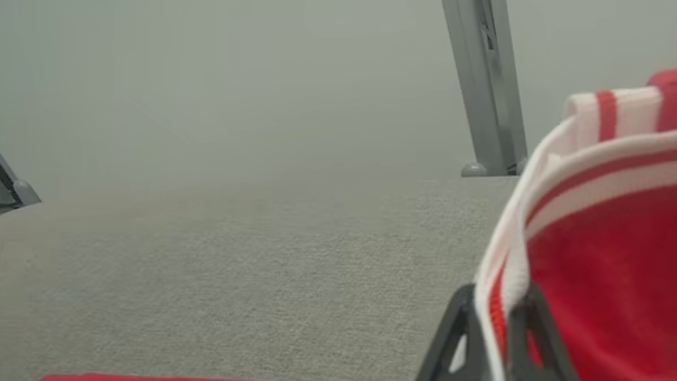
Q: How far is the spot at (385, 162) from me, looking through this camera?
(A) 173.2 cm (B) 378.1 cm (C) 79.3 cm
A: (C)
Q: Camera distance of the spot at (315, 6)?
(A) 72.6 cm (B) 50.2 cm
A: (A)
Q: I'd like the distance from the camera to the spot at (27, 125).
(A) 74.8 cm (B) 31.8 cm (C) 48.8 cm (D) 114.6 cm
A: (D)
